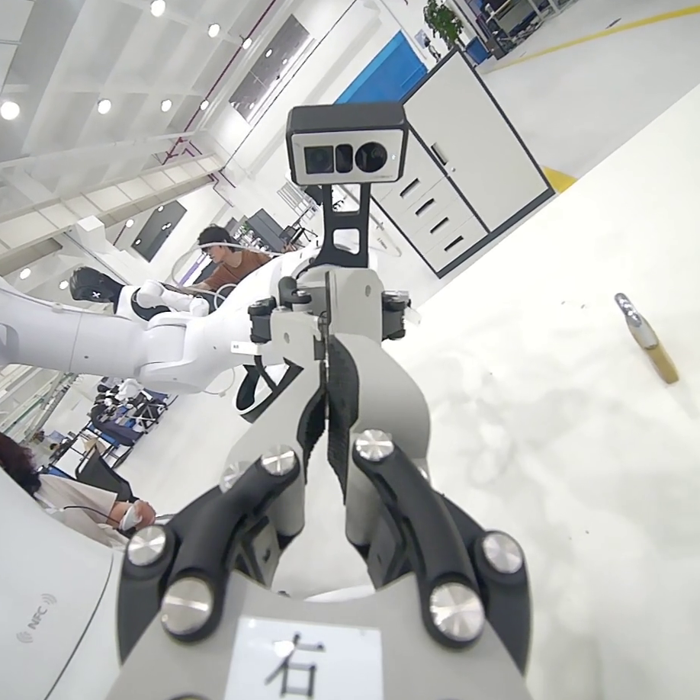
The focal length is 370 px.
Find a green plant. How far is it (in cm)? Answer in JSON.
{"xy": [441, 18], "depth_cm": 462.1}
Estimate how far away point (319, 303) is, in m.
0.212
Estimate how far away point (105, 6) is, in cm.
330.8
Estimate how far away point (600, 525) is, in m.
0.207
